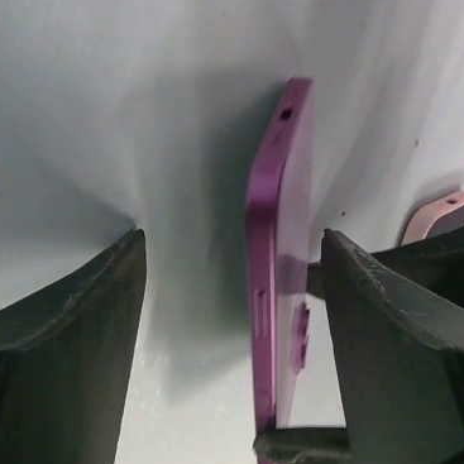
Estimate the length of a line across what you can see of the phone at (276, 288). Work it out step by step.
Physical size ≈ 10.5 cm
Edges: (273, 425), (281, 97)
Size in pixels = √((281 - 273)² + (425 - 97)²) = 328 px
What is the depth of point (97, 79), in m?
0.120
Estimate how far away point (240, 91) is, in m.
0.154
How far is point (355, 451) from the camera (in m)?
0.107
